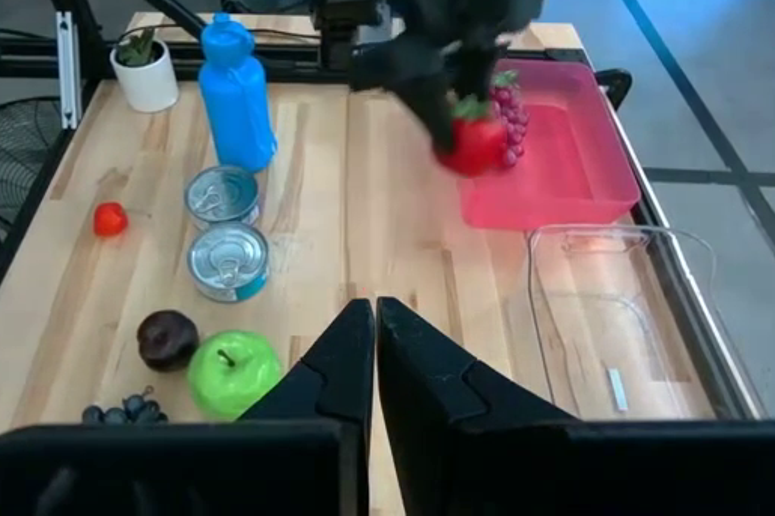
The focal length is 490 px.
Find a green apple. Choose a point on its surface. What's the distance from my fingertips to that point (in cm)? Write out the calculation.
Where the fingertips would meet: pixel (383, 324), depth ~ 10.9 cm
Green apple: pixel (237, 366), depth ~ 40.8 cm
Forward = object depth - fingertip depth = 40.8 - 10.9 = 29.9 cm
Right of the fingertips ~ -9.3 cm
Down from the fingertips ~ 8.6 cm
Straight-line distance = sqrt(forward**2 + right**2 + down**2) = sqrt(29.9**2 + (-9.3)**2 + 8.6**2) = 32.5 cm
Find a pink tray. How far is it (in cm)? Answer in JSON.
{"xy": [571, 182], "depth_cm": 62.4}
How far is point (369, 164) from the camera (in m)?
0.64
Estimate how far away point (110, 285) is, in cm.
52.7
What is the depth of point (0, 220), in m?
1.25
